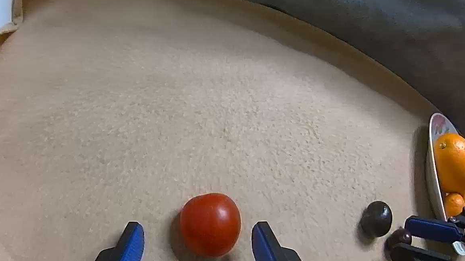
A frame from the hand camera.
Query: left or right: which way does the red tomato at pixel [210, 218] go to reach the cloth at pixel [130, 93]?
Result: left
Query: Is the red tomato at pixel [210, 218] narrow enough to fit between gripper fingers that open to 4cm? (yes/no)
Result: yes
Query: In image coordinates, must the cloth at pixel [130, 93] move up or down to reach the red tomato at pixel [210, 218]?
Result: down
